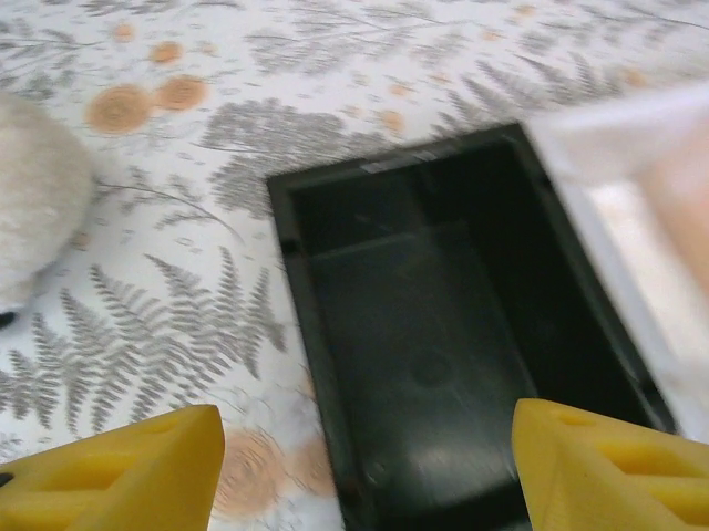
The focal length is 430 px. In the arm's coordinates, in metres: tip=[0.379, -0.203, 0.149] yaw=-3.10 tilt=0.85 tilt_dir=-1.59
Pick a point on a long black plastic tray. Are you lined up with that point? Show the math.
Long black plastic tray: at (451, 301)
Spot straight below the gripper: (353, 432)
Error right in the image ≈ 0.058 m
Error up in the image ≈ 0.072 m
Image right, in the arm's axes = (cos(yaw), sin(yaw)) = (cos(-3.10), sin(-3.10)) = (-0.999, -0.042)
Image up, in the arm's axes = (-sin(yaw), cos(yaw)) = (0.042, -0.999)
Move = error right * image right + error up * image up = 0.058 * (-0.999, -0.042) + 0.072 * (0.042, -0.999) = (-0.055, -0.074) m
Target = tip + move = (0.379, -0.203) + (-0.055, -0.074) = (0.324, -0.277) m
Length of the move = sqrt((-0.055)^2 + (-0.074)^2) = 0.092 m
Lined up (within 0.02 m)? 0.092 >= 0.02, so no
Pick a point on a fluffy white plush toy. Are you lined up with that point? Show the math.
Fluffy white plush toy: at (45, 165)
Spot straight below the gripper: (353, 432)
Error right in the image ≈ -0.135 m
Error up in the image ≈ 0.110 m
Image right, in the arm's axes = (cos(yaw), sin(yaw)) = (cos(-3.10), sin(-3.10)) = (-0.999, -0.042)
Image up, in the arm's axes = (-sin(yaw), cos(yaw)) = (0.042, -0.999)
Move = error right * image right + error up * image up = -0.135 * (-0.999, -0.042) + 0.110 * (0.042, -0.999) = (0.139, -0.104) m
Target = tip + move = (0.379, -0.203) + (0.139, -0.104) = (0.518, -0.307) m
Length of the move = sqrt(0.139^2 + (-0.104)^2) = 0.174 m
Lined up (within 0.02 m)? 0.174 >= 0.02, so no
